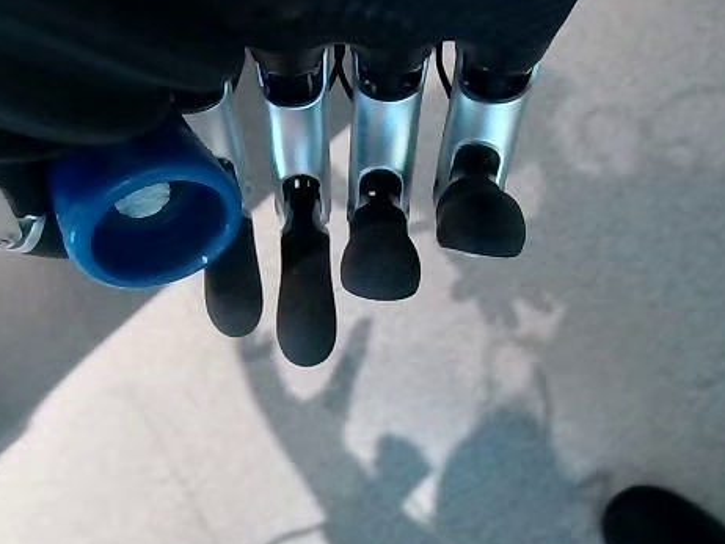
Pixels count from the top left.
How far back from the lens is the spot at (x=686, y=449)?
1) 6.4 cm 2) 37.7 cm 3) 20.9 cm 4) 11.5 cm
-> 2
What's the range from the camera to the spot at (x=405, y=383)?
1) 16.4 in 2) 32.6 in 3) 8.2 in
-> 1
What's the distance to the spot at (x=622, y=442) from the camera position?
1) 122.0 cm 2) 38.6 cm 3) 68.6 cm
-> 2
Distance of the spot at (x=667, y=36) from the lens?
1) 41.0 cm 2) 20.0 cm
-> 1
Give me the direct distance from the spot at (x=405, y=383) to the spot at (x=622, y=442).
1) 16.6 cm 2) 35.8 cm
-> 1
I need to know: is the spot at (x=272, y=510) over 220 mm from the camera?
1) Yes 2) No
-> 1
